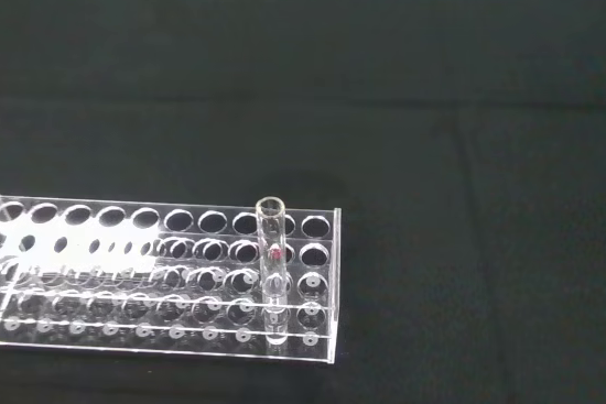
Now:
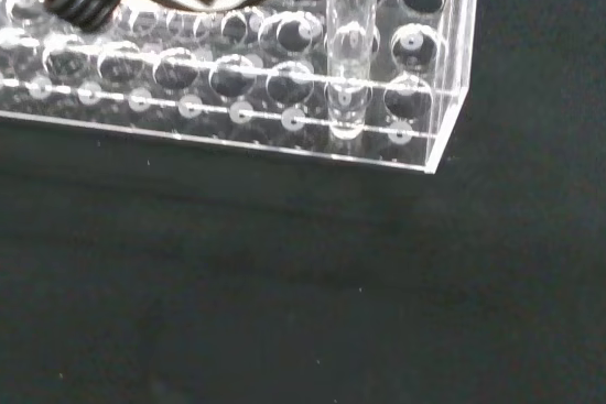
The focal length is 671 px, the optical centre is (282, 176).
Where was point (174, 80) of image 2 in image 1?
[170, 313]
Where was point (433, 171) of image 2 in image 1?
[332, 362]
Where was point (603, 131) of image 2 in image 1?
[432, 331]
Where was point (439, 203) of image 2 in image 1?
[338, 382]
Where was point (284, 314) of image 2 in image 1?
out of view
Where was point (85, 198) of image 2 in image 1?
[108, 398]
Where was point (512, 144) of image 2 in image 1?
[379, 342]
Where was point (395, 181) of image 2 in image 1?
[309, 370]
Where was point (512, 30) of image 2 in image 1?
[373, 272]
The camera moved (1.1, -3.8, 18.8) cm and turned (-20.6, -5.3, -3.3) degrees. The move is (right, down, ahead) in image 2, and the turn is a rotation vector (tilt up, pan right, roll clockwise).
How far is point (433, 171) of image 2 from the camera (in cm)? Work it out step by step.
Match in image 1: (332, 362)
Lens distortion: small
Without the rotation = (332, 362) rotated by (20.6, 5.3, 3.3) degrees = (389, 121)
Disparity in y = 121 − 171 = -50 px
Pixels from centre = 121 − 176 = -55 px
Depth = (focal length × move down − pixels from centre × move ahead) ÷ disparity = (671 × (-3.8) − (-55) × 18.8) ÷ (-50) = (-2549.8 − (-1034)) ÷ (-50) = -1515.8 ÷ (-50) = 30.3 cm
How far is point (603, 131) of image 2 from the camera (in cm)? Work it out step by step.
Match in image 1: (432, 331)
Lens distortion: small
Without the rotation = (432, 331) rotated by (20.6, 5.3, 3.3) degrees = (493, 98)
Disparity in x = 493 − 603 = -110 px
Pixels from centre = 493 − 282 = 211 px
Depth = (focal length × move right − pixels from centre × move ahead) ÷ disparity = (671 × 1.1 − 211 × 18.8) ÷ (-110) = (738.1 − 3966.8) ÷ (-110) = -3228.7 ÷ (-110) = 29.4 cm
